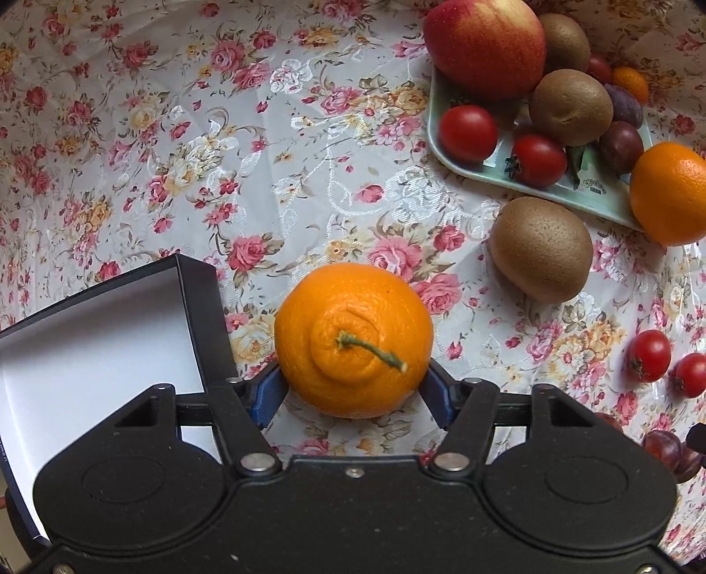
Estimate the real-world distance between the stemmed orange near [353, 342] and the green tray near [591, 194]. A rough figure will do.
About 7 in

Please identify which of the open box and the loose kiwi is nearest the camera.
The loose kiwi

